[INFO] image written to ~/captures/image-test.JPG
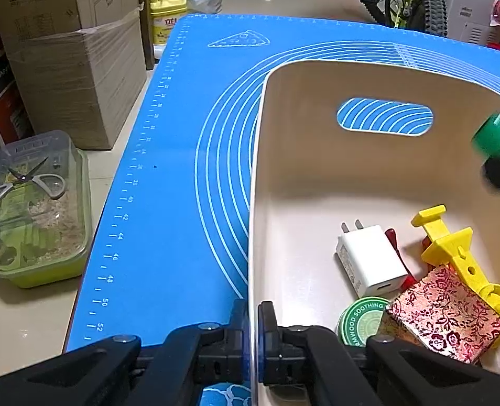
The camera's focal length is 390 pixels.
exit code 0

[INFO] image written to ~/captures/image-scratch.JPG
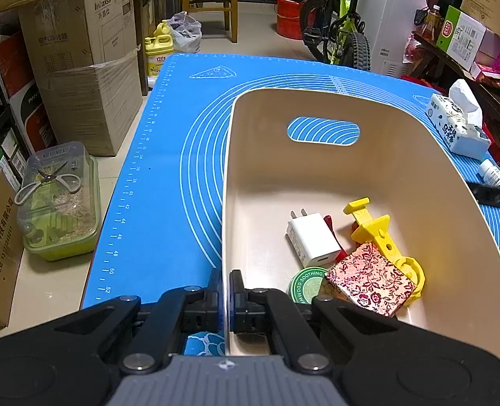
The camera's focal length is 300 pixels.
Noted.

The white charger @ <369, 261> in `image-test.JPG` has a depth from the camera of 0.262 meters.
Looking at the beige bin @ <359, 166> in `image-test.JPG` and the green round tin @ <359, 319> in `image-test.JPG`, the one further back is the beige bin.
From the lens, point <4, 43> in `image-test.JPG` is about 0.782 meters away.
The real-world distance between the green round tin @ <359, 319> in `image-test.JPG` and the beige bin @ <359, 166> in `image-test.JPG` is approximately 0.138 meters.
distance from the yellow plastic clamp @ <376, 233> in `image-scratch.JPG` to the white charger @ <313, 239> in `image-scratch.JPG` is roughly 0.066 meters
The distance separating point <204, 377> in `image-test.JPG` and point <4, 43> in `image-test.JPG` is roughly 1.021 meters.
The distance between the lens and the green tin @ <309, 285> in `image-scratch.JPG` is 0.245 meters.
